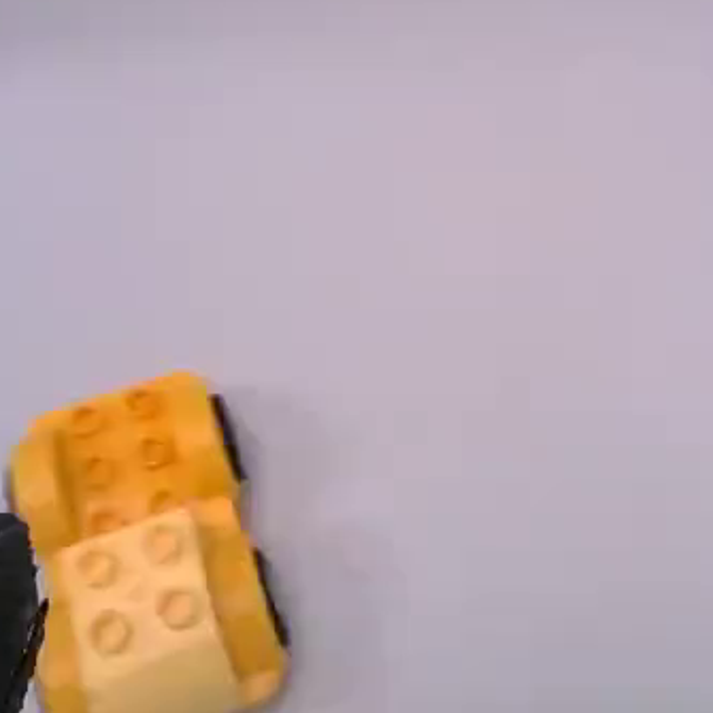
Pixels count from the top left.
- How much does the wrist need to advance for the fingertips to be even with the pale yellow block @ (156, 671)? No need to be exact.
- 6cm
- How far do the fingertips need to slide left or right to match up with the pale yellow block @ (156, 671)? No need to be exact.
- 7cm left
